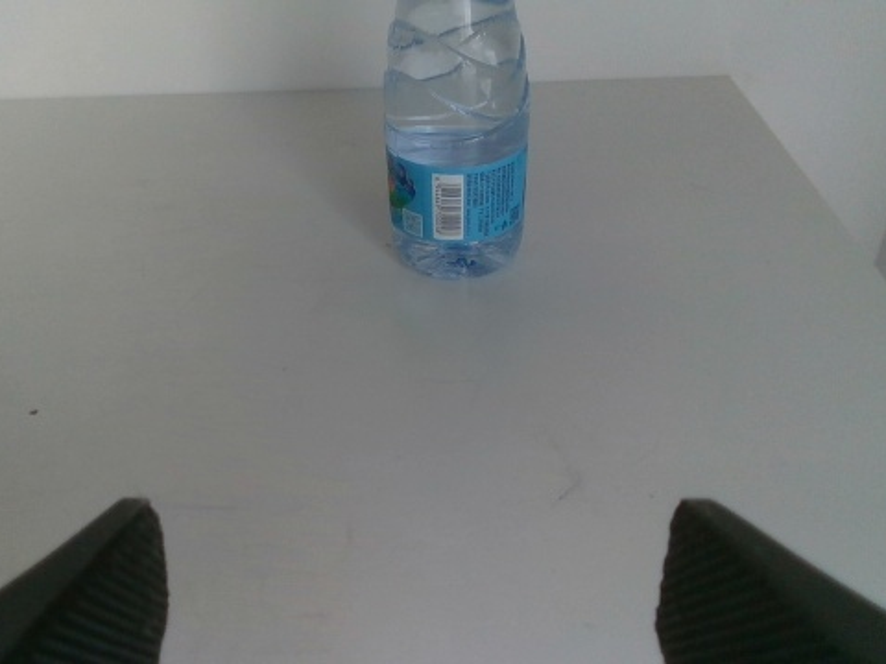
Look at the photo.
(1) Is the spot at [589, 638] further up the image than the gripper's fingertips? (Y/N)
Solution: N
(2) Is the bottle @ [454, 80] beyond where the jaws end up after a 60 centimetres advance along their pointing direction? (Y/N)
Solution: N
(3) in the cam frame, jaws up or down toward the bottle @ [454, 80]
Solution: up
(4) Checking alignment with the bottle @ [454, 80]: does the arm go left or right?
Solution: right
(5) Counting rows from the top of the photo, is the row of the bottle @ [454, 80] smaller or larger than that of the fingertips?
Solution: smaller
